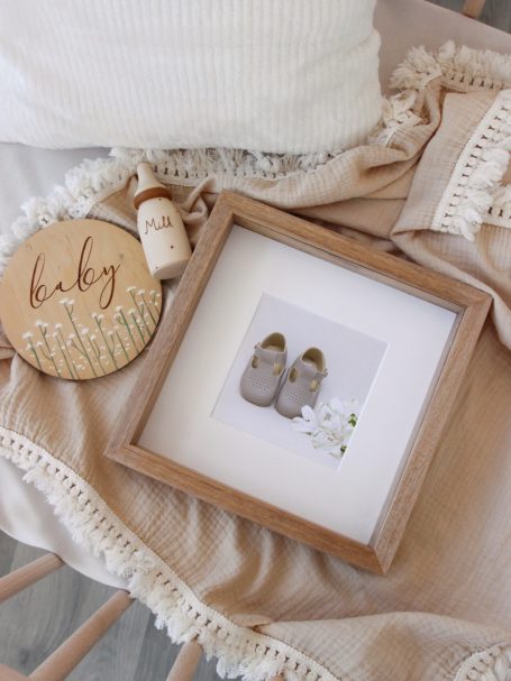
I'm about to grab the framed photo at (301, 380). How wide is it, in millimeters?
277

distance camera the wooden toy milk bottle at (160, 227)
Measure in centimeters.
100.0

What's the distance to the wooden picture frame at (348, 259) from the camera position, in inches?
39.1

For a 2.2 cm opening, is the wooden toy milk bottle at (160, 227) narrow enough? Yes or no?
no

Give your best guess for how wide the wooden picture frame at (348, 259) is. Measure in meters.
0.306

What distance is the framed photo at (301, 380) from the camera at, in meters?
0.986

